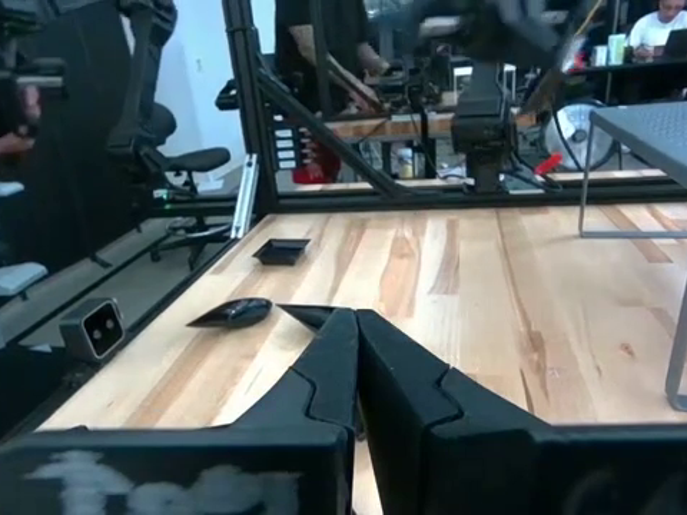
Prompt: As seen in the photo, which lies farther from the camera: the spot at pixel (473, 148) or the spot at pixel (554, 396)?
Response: In this photo, of the spot at pixel (473, 148) and the spot at pixel (554, 396), the more distant one is the spot at pixel (473, 148).

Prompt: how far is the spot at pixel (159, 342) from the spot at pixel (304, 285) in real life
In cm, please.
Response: The estimated distance from the spot at pixel (159, 342) to the spot at pixel (304, 285) is 17.2 centimetres.

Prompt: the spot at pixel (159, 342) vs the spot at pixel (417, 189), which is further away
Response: Of the spot at pixel (159, 342) and the spot at pixel (417, 189), the one sitting further away is the spot at pixel (417, 189).

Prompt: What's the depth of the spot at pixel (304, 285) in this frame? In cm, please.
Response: Looking through the camera, the spot at pixel (304, 285) is about 54.5 centimetres away.

